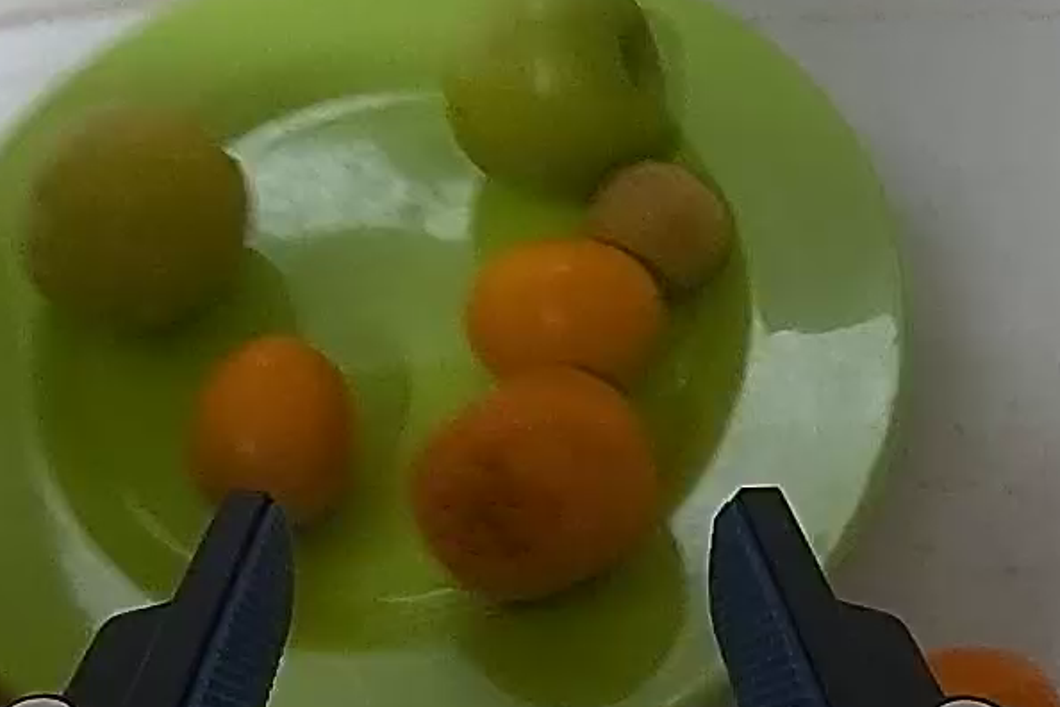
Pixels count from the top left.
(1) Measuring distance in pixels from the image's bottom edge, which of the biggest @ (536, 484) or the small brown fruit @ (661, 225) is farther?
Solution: the small brown fruit
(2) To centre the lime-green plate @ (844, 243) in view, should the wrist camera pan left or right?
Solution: right
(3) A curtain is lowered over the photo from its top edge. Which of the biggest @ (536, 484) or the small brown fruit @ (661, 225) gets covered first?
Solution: the small brown fruit
